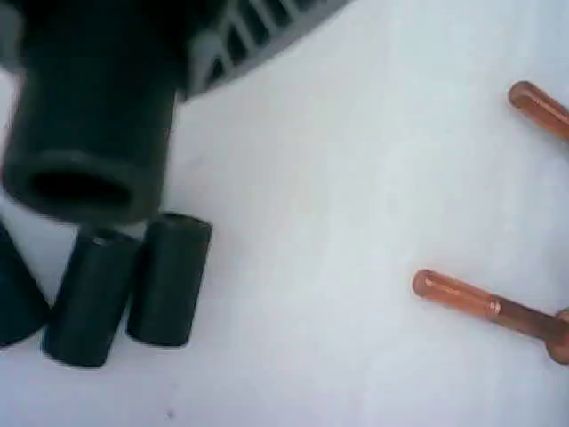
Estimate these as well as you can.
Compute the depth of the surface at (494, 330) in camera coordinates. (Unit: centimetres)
~20.9cm
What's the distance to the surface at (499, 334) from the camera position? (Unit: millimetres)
~209mm
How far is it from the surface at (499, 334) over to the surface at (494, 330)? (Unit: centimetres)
~0.3cm
